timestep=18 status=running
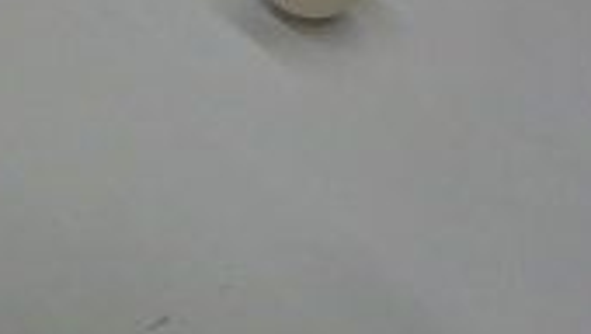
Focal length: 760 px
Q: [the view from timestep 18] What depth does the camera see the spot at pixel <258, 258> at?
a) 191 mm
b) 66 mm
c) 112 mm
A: a
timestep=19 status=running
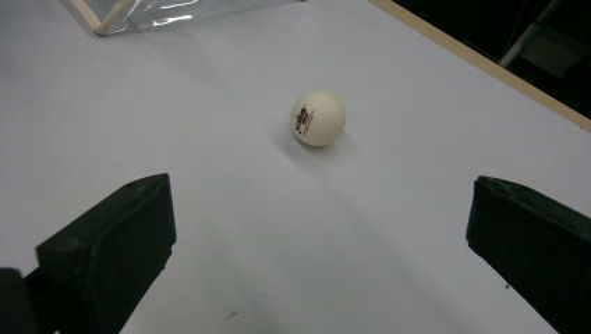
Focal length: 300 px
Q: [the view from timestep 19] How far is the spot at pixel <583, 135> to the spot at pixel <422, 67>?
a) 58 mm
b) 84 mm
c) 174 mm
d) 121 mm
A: c
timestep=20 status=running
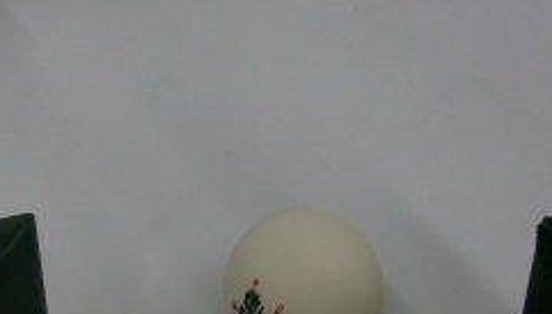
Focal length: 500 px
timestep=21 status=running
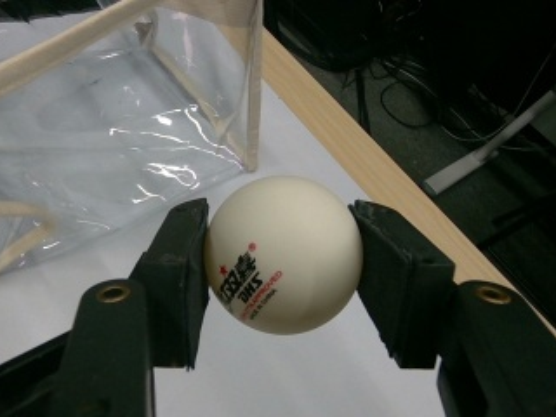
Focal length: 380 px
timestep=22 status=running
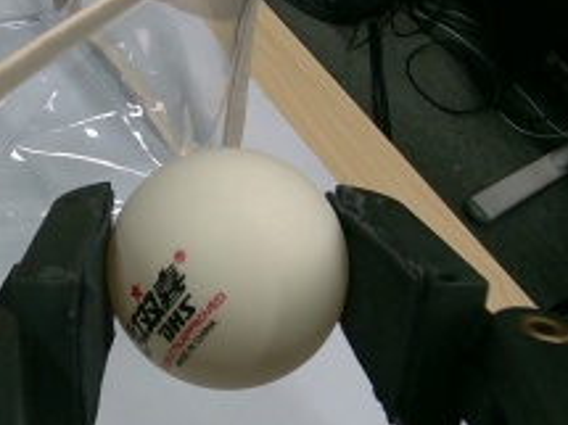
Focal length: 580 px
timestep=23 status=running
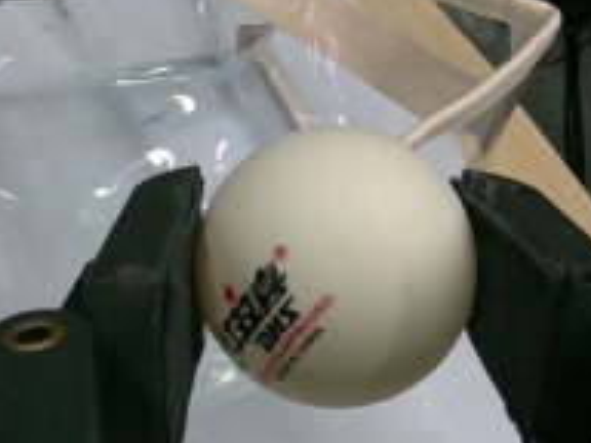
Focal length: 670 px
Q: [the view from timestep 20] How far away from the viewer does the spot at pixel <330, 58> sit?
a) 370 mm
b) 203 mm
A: b
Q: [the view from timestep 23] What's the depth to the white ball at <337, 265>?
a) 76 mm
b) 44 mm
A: a
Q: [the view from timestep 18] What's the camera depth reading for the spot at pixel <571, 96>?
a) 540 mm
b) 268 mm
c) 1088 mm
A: b
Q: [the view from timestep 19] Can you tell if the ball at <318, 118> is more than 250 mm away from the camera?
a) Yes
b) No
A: b
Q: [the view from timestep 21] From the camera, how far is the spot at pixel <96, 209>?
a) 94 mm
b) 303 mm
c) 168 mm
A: b
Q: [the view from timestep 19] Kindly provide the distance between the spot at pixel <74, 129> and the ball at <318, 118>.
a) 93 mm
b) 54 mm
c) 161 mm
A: c
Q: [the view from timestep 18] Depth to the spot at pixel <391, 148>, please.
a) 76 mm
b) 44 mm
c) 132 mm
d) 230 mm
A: d
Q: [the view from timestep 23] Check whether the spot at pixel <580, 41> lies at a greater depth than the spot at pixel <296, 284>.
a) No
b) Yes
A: b
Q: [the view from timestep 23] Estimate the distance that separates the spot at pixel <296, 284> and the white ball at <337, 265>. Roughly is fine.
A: 5 mm
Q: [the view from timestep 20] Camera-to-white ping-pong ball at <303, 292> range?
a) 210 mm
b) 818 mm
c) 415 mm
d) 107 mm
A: d
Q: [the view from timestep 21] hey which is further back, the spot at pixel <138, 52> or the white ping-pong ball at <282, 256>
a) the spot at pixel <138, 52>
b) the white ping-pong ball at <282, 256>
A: a
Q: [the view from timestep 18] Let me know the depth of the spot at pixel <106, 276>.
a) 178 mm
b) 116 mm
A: a
